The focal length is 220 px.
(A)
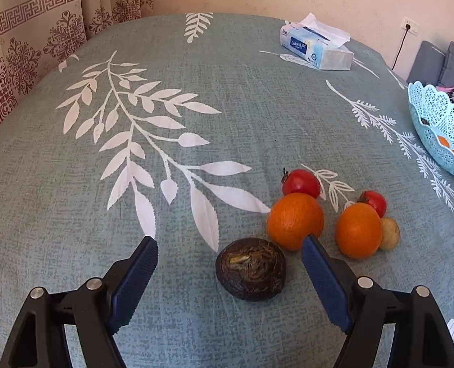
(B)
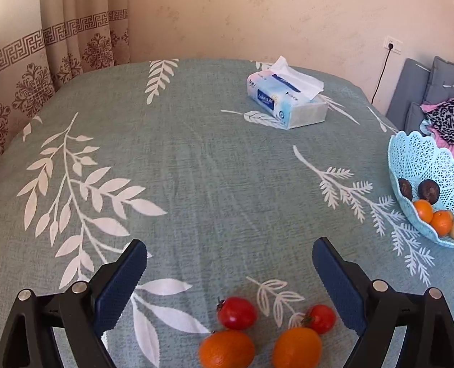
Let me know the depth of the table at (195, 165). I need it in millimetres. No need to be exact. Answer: Close to 264 mm.
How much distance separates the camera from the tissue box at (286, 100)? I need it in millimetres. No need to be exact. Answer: About 309 mm.
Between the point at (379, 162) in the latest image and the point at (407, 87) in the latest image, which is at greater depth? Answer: The point at (407, 87) in the latest image is more distant.
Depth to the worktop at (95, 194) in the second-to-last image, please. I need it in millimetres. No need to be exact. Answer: About 157 mm.
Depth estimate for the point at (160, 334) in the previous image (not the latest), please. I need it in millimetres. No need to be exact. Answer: Depth: 105 mm.
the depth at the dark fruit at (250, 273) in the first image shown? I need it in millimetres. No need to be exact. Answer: Approximately 112 mm.
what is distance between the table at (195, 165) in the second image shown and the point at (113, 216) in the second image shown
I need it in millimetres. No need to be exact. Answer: About 113 mm apart.
